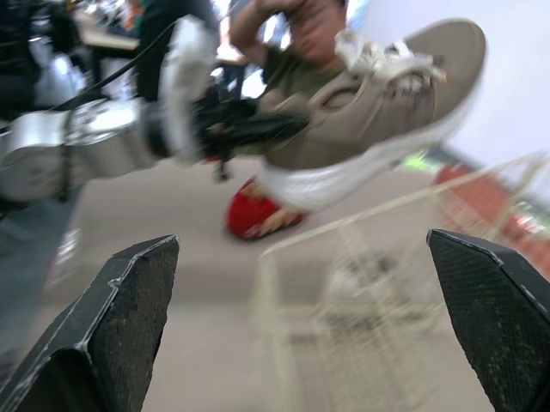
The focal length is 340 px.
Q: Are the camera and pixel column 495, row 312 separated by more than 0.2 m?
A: No
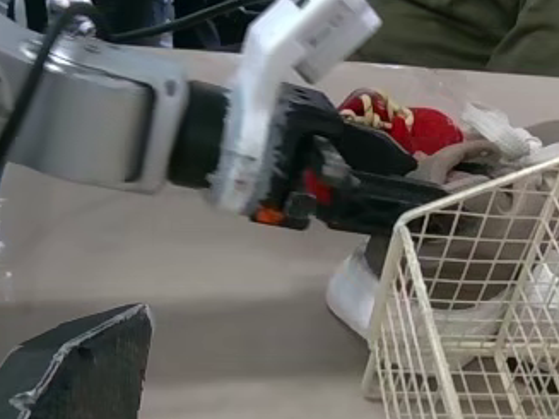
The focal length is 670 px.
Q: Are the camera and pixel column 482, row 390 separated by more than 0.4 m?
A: No
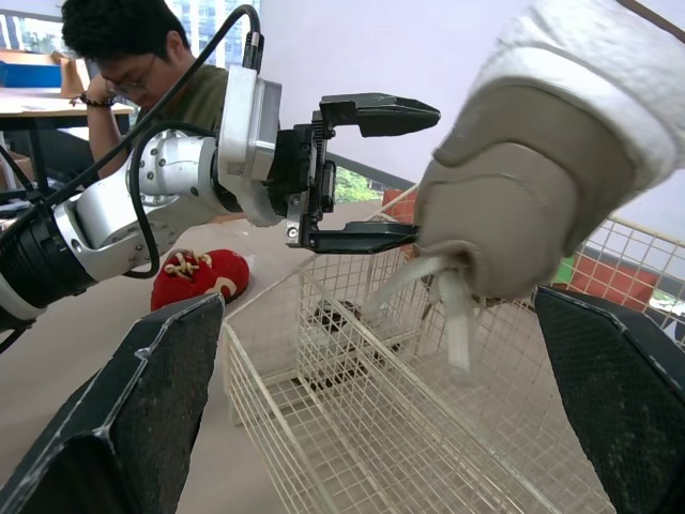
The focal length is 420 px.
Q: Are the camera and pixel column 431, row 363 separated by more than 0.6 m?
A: No
